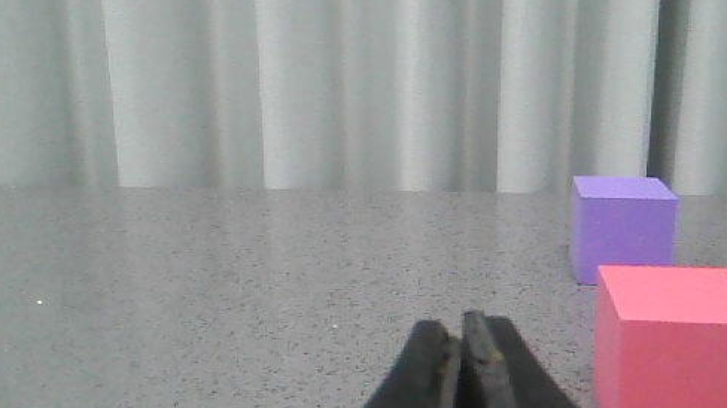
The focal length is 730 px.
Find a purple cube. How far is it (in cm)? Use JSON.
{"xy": [624, 215], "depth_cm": 46.6}
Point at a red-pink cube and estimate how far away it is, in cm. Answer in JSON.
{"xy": [687, 341], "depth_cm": 27.9}
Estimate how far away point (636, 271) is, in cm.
32.7
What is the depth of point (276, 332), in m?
0.403
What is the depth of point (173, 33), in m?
0.699
